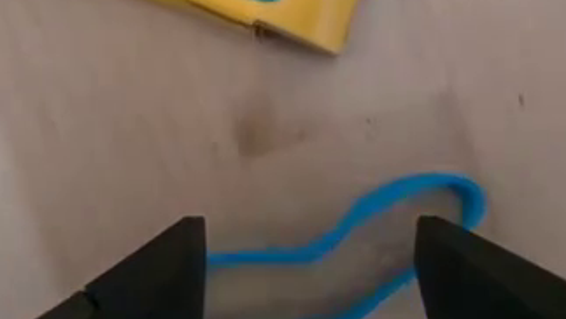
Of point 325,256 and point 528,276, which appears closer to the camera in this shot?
point 528,276

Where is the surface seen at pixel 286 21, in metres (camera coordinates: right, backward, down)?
(0.001, -0.112, -0.027)

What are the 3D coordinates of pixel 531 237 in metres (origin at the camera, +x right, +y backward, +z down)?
(0.054, -0.126, 0.017)

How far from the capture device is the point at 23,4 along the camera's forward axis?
0.118 metres

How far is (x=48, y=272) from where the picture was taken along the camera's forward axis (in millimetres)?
121

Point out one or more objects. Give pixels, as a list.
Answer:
- thin blue rubber band (346,269)

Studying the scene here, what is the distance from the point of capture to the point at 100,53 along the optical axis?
0.119 m

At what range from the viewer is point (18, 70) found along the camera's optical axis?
0.119 m

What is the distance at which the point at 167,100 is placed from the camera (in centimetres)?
12.0

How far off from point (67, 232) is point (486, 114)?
0.093 metres

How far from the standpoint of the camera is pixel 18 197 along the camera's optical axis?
0.394ft

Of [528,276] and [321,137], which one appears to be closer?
[528,276]

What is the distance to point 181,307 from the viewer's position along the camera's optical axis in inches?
3.27

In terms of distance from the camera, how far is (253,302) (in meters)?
0.124

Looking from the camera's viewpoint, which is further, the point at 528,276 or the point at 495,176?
the point at 495,176

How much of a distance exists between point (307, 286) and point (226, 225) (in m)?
0.022

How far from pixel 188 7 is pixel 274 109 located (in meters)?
0.027

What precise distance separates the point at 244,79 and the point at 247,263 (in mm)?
39
